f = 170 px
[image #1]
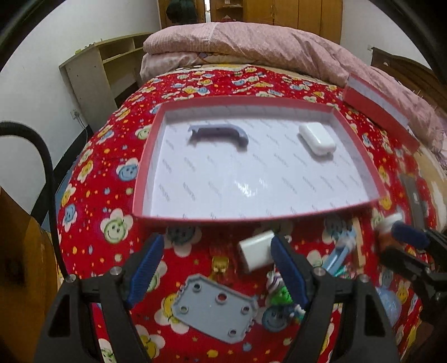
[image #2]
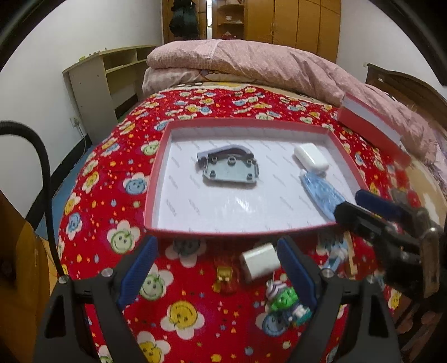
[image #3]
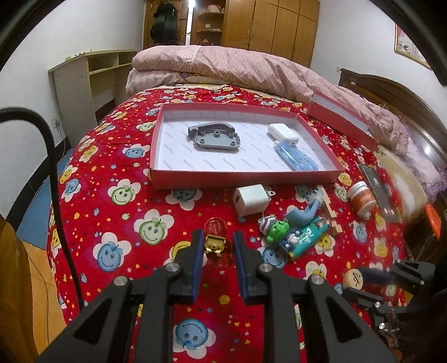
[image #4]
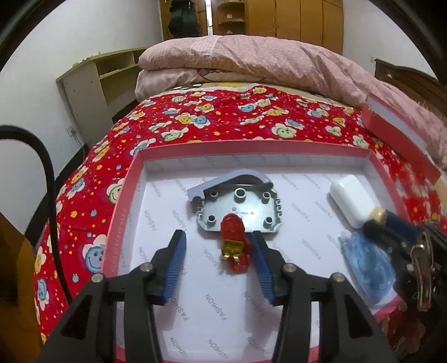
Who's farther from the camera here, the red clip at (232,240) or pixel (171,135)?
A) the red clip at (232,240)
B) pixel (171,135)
B)
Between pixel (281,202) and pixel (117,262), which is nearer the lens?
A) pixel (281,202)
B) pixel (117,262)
B)
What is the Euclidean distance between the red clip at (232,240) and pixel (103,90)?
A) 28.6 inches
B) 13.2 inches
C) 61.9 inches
C)
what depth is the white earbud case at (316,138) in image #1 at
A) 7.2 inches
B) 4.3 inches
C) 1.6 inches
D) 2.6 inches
A)
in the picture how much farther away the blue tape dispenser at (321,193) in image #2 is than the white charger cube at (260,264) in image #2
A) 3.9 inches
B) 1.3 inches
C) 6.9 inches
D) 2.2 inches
D)
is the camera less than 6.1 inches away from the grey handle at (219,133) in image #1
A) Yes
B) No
B)
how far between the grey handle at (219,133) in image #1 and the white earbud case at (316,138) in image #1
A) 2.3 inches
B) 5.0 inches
B)
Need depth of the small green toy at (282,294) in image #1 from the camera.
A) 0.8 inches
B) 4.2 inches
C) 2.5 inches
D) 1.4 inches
B)
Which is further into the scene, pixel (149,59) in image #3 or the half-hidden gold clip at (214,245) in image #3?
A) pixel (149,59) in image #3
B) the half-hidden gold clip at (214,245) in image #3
A)
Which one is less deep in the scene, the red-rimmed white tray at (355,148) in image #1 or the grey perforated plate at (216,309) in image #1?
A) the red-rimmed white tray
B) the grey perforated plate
B)
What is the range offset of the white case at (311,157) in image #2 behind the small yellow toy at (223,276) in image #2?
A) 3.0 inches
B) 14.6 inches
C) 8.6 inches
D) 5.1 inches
A)
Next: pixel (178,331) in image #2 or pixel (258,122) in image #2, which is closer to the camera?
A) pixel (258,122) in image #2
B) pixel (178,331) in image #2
B)
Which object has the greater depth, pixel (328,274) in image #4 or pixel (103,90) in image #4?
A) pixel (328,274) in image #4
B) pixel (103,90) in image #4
B)
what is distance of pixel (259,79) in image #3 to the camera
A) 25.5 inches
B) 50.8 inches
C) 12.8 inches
A)
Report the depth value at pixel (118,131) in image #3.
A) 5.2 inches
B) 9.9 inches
B)
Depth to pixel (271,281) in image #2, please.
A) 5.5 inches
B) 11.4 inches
A)
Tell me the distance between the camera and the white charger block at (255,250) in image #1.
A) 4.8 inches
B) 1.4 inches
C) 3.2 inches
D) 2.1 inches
A)
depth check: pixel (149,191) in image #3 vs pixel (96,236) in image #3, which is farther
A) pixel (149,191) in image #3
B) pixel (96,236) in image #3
A)
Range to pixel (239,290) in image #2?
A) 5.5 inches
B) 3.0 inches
A)
